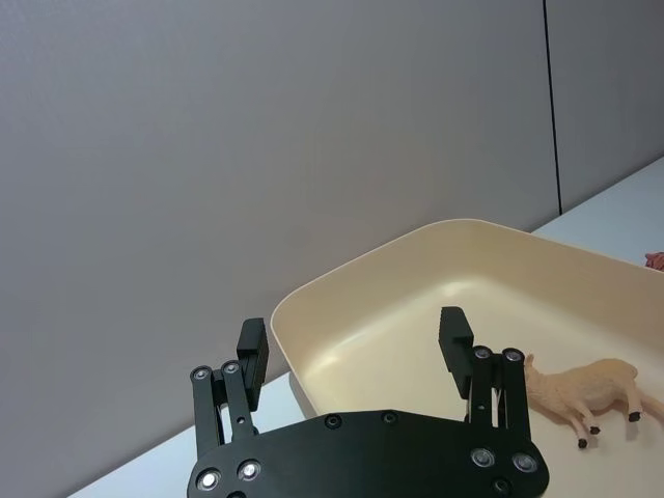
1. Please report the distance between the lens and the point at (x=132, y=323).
13.5 inches
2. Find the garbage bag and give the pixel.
I'd need a view that shows the garbage bag, and this one doesn't.
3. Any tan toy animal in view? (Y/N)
Y
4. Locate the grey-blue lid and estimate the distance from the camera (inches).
I don't see the grey-blue lid anywhere in the frame.
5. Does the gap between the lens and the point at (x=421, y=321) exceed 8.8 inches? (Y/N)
Y
